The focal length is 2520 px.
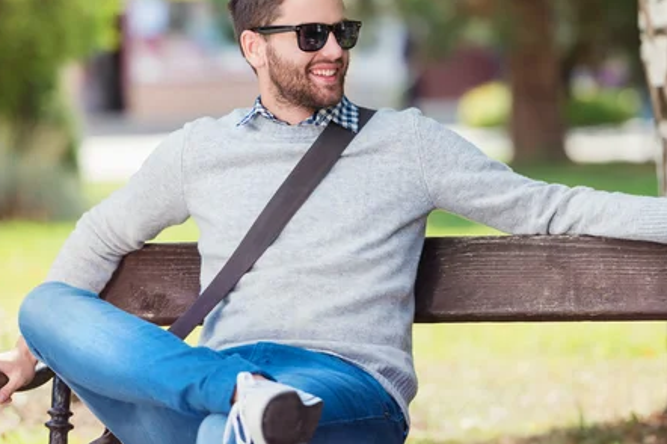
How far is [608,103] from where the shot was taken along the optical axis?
53.9 meters

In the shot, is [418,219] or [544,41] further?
[544,41]

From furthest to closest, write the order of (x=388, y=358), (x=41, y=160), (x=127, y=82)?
(x=127, y=82)
(x=41, y=160)
(x=388, y=358)

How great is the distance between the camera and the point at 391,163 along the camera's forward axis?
18.1ft

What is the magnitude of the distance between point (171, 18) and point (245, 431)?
71.4m

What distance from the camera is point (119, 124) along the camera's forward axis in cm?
6797

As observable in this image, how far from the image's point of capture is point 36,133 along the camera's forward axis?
25706 millimetres

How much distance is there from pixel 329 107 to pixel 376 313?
0.49 meters

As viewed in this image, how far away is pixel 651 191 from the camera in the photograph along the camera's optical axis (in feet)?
87.2

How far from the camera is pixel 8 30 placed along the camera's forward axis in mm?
24828

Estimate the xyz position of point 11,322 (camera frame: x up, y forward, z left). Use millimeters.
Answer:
(-482, 12100, 1547)

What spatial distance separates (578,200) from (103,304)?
1068 mm

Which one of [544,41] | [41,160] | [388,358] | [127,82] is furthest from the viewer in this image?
[127,82]

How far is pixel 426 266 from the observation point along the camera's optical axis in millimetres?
5848

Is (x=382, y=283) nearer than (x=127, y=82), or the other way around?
(x=382, y=283)

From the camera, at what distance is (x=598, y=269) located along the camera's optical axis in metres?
5.61

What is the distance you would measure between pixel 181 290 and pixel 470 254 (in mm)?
731

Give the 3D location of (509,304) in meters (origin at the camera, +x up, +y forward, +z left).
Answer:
(-0.19, 5.73, -0.40)

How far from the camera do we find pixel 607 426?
9443 mm

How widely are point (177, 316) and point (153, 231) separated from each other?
242 mm

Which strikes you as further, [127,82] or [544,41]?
[127,82]

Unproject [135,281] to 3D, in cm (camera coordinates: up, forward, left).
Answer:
(-14, 607, 48)

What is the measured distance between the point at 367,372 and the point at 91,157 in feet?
123
